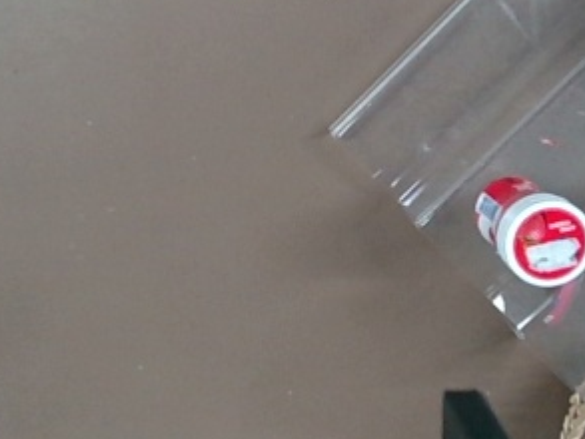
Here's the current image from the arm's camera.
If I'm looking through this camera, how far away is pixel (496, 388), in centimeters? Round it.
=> 67 centimeters.
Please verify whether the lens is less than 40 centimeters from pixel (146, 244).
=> No.
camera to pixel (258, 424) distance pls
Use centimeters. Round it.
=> 68 centimeters.
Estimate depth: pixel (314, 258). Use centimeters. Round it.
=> 64 centimeters.
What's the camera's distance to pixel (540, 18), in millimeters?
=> 588 millimeters.
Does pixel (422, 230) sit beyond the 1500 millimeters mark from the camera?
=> No.
